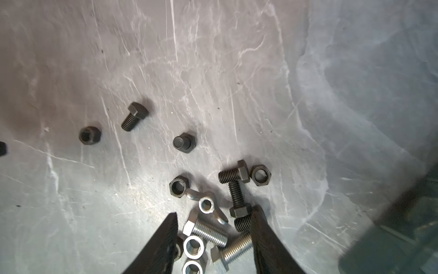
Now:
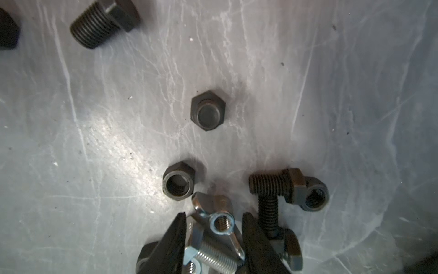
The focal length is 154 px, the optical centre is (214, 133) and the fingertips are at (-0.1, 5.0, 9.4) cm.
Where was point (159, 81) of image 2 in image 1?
[160, 136]
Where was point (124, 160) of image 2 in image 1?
[150, 183]
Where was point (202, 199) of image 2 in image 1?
[192, 192]
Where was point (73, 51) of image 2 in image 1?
[122, 134]
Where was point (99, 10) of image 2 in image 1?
[131, 115]
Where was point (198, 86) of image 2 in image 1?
[179, 132]
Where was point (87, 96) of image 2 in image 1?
[129, 153]
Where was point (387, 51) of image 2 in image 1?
[272, 83]
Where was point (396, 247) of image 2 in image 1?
[354, 203]
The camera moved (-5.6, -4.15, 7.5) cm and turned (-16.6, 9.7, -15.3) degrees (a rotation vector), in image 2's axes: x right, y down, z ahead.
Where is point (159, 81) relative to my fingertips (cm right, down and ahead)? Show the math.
Match in image 1: (160, 136)
Lens distortion: small
Corrected for the turn = (160, 136) rotated by (16.6, -9.7, 15.3) degrees = (133, 69)
Disparity in x = 133 - 159 = -26 px
Pixels from centre = 133 - 214 = -81 px
Depth = (focal length × move right - pixels from centre × move ahead) / disparity = (154 × (-5.6) - (-81) × 7.5) / (-26) = (-862.4 - (-607.5)) / (-26) = -254.9 / (-26) = 9.8 cm
Right of the camera ≈ -3.5 cm
Down from the camera ≈ -3.1 cm
From the fingertips = (right, down, depth) - fingertips = (-3.5, -3.1, 9.8) - (-0.1, 5.0, 9.4) = (-3.4, -8.1, 0.4) cm
Would closing now pinch that exact spot? no
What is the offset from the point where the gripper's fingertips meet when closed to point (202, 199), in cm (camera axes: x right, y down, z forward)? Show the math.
Match in image 1: (192, 192)
Lens distortion: small
Corrected for the turn = (192, 192) rotated by (16.6, -9.7, 15.3) degrees = (158, 136)
Disparity in y = 136 - 199 = -63 px
Pixels from centre = 136 - 133 = 3 px
Depth = (focal length × move down - pixels from centre × move ahead) / disparity = (154 × (-4.15) - 3 × 7.5) / (-63) = (-639.1 - 22.5) / (-63) = -661.6 / (-63) = 10.5 cm
Right of the camera ≈ -0.8 cm
Down from the camera ≈ 4.2 cm
From the fingertips = (right, down, depth) - fingertips = (-0.8, 4.2, 10.5) - (-0.1, 5.0, 9.4) = (-0.7, -0.8, 1.1) cm
Would closing now pinch that exact spot? maybe
